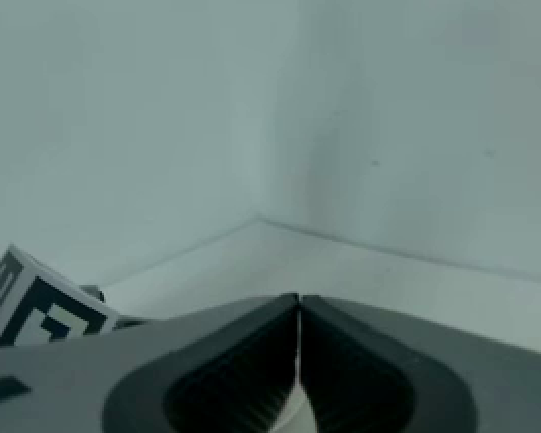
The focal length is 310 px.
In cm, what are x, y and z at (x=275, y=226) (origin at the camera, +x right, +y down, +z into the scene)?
(1.2, 2.5, 74.0)

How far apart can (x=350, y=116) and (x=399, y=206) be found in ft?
0.522

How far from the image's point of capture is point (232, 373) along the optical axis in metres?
0.077

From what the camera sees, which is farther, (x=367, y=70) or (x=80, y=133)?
(x=80, y=133)

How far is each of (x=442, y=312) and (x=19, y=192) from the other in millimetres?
744

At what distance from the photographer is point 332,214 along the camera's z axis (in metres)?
0.573

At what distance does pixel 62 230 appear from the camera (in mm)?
594

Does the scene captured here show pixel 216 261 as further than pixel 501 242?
Yes

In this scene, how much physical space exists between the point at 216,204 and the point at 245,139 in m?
0.178

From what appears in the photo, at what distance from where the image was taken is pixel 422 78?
33.2 centimetres

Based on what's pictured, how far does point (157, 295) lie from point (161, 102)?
419 millimetres

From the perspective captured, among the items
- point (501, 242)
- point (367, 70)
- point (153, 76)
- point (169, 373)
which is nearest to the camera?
point (169, 373)

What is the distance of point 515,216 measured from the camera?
30.4 centimetres

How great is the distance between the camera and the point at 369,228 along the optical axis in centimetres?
51.0

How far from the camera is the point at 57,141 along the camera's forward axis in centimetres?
56.1

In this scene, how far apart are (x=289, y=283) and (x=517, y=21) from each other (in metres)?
0.471

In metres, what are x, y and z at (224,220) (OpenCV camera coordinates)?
(-0.116, 0.012, 0.793)

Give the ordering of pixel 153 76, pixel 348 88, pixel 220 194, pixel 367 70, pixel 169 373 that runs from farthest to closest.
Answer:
pixel 220 194, pixel 153 76, pixel 348 88, pixel 367 70, pixel 169 373

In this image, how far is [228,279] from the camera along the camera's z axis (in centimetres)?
56.4

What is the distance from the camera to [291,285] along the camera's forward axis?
49.3 cm

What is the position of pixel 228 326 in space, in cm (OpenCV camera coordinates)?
(-1.2, 3.2, 9.0)

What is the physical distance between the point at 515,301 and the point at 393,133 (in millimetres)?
268

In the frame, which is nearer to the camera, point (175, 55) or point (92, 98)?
point (92, 98)
